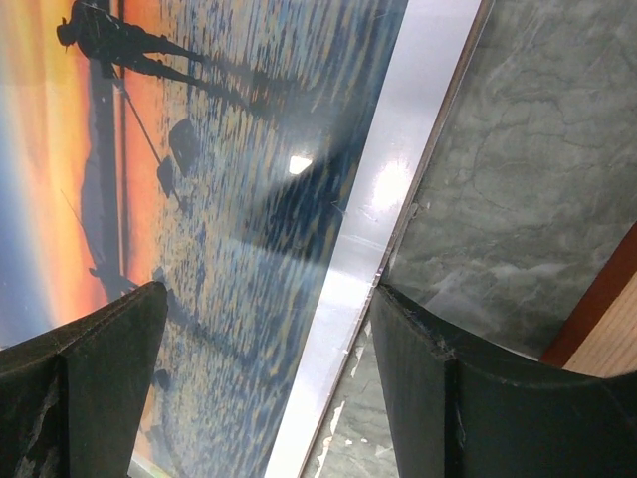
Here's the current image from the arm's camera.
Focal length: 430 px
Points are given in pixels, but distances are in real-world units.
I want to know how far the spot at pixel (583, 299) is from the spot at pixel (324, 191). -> Straight line: 80 mm.
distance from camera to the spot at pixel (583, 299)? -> Close to 123 mm.
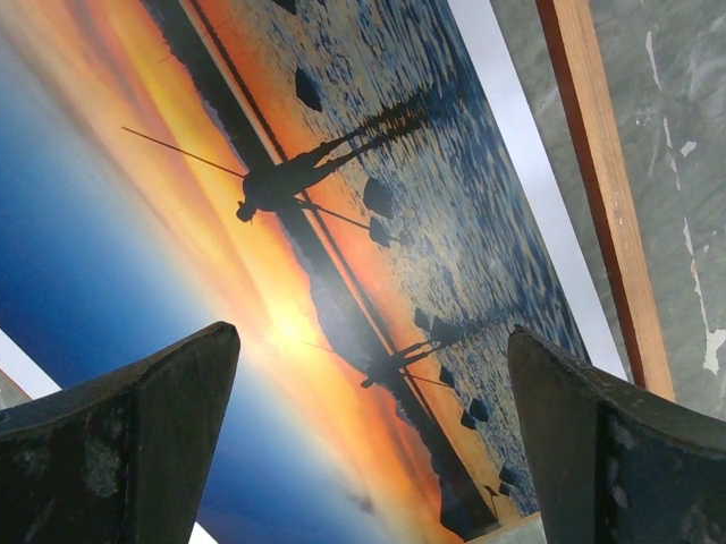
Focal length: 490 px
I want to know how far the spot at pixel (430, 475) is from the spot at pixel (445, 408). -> Straight line: 54 mm.
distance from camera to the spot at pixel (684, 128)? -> Close to 237 mm.
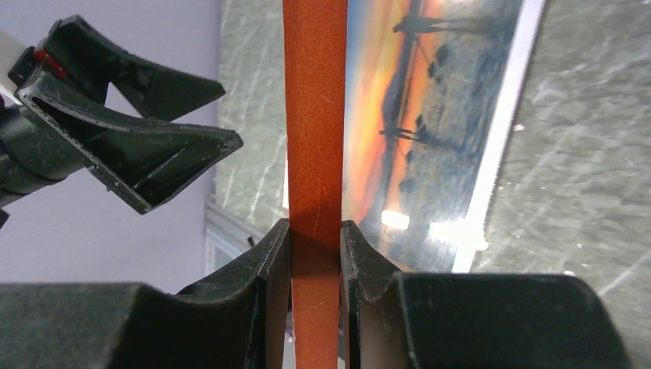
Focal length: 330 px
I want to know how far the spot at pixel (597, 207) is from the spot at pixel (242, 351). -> Straight line: 330 mm.
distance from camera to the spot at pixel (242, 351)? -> Close to 63 mm.
